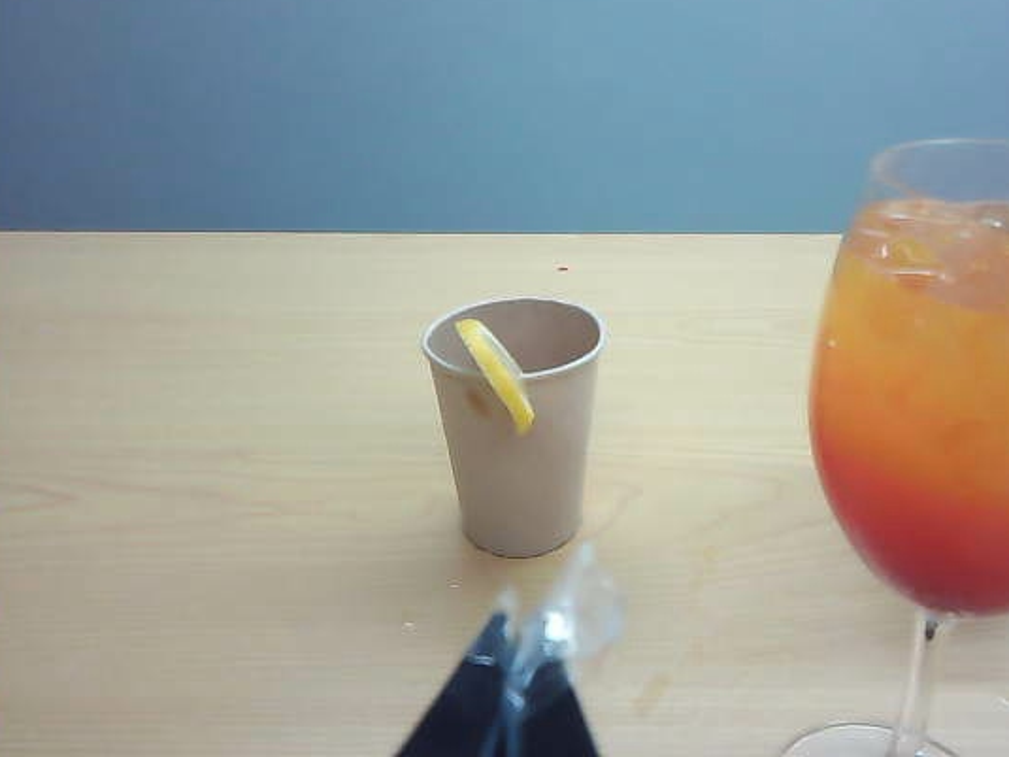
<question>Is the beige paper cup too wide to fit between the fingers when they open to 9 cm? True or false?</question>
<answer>False.</answer>
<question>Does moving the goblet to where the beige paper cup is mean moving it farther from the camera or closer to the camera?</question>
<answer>farther</answer>
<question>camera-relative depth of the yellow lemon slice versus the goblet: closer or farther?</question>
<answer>farther</answer>
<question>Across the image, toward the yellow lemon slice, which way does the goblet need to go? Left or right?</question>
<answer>left</answer>
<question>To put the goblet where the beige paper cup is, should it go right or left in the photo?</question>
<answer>left</answer>
